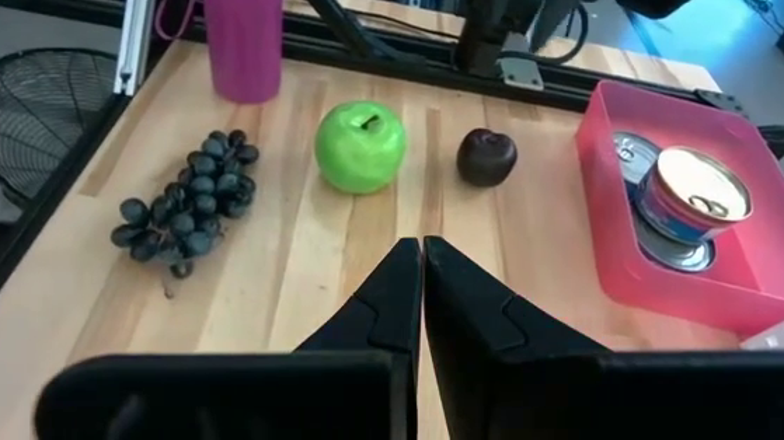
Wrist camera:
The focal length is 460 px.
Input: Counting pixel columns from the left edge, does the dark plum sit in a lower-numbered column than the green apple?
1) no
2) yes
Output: 1
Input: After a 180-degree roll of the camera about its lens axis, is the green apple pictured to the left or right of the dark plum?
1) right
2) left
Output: 1
